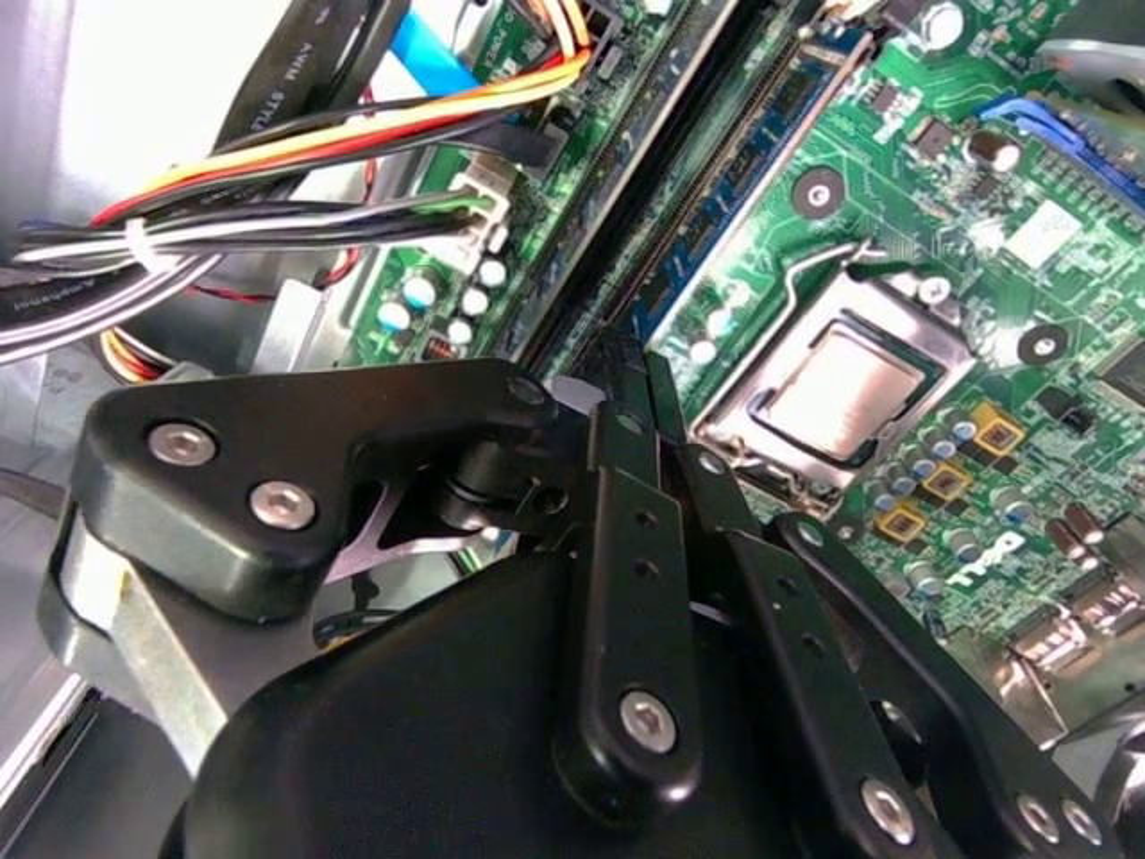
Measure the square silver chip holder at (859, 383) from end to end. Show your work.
Actual span ≈ 6.4 cm
Endpoints: (773, 469), (914, 270)
Span in the image = √((914 − 773)² + (469 − 270)²) = 244 px
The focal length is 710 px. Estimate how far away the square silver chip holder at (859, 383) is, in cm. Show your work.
Depth = focal length × actual span ÷ span in the image = 710 × 6.4 ÷ 244 = 18.6 cm
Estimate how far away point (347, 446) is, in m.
0.087
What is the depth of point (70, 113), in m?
0.176
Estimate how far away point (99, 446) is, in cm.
7.0
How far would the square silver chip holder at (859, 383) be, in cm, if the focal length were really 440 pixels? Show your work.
Depth = focal length × actual span ÷ span in the image = 440 × 6.4 ÷ 244 = 11.5 cm
